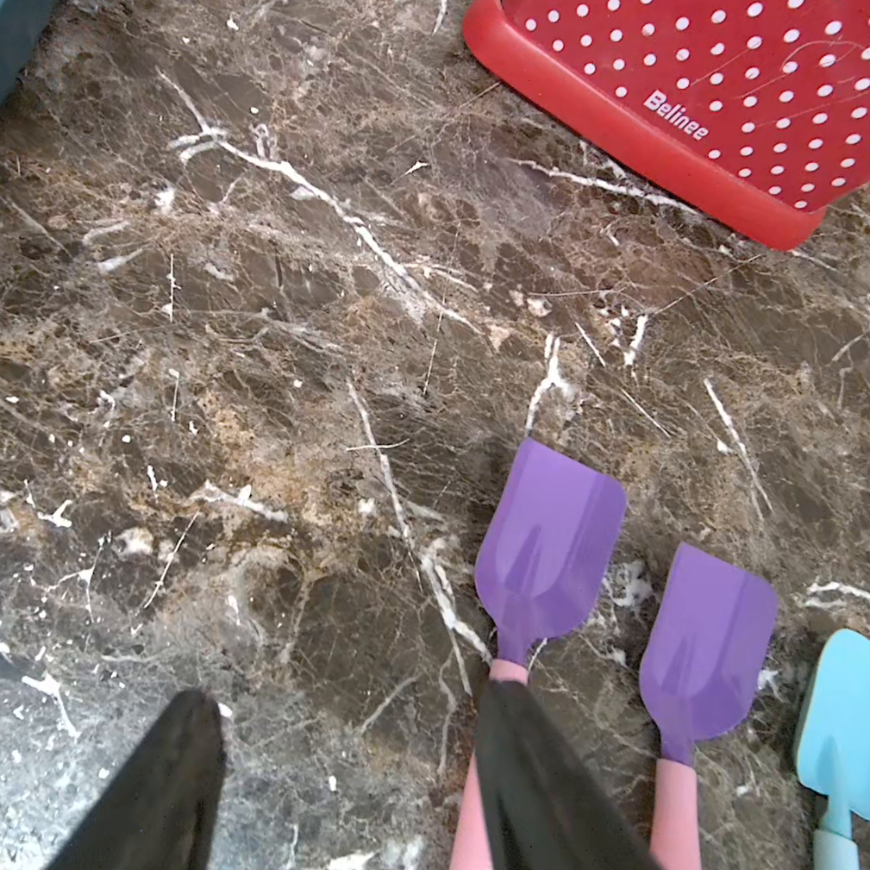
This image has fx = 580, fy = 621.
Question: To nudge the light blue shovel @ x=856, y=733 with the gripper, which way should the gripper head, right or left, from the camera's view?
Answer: Right.

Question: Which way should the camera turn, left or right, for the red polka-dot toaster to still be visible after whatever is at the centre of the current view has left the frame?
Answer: Right.

